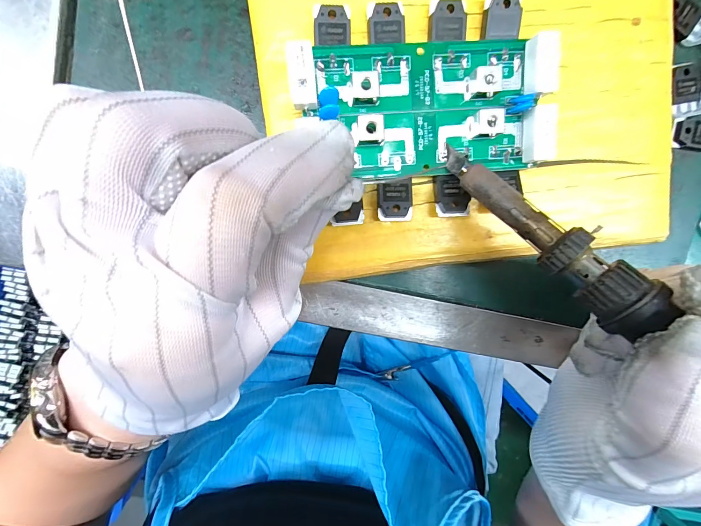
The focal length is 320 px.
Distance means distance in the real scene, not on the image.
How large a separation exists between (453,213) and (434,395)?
242 millimetres

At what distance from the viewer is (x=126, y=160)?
0.068m

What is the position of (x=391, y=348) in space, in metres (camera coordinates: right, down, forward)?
(0.043, 0.089, 0.337)

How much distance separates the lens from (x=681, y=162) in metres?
0.174

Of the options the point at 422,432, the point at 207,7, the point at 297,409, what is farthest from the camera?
the point at 422,432

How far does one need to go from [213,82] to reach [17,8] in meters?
0.081

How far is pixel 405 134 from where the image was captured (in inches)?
5.47

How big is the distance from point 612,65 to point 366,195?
0.129m

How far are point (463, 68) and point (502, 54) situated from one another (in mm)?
18

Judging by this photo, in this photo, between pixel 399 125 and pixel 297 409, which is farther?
pixel 297 409

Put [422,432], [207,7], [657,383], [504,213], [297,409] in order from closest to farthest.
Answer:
1. [657,383]
2. [504,213]
3. [207,7]
4. [297,409]
5. [422,432]

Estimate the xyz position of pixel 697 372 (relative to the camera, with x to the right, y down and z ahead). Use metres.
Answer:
(0.097, 0.030, 0.090)

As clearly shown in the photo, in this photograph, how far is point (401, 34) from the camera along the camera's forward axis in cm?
13.6

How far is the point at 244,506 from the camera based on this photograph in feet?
0.667

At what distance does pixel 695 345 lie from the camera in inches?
3.52

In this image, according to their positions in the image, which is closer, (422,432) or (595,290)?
(595,290)

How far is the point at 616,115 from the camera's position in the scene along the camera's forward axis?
0.152 m

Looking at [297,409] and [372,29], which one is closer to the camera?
[372,29]

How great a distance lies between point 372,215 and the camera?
0.150 m

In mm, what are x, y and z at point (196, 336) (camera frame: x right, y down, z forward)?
(-38, 18, 80)

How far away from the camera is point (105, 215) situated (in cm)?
7.0

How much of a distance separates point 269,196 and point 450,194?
94 mm

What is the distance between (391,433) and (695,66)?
282 millimetres
